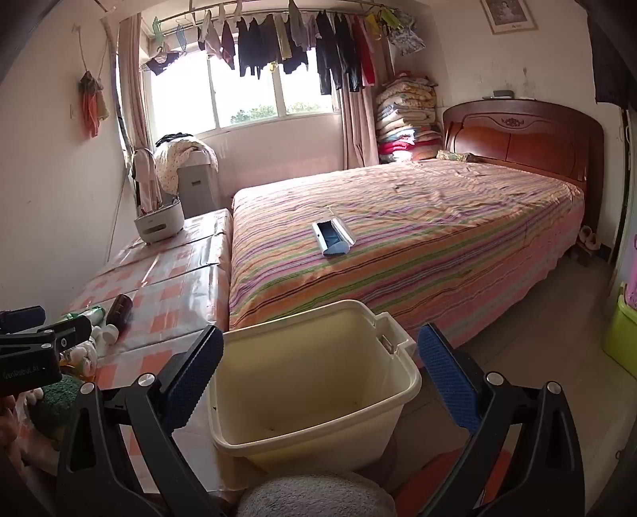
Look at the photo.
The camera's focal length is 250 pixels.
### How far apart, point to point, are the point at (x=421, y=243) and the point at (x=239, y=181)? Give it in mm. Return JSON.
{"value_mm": 2499}

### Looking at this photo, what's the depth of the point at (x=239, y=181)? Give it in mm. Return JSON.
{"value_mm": 2539}

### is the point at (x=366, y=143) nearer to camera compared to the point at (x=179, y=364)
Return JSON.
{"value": false}

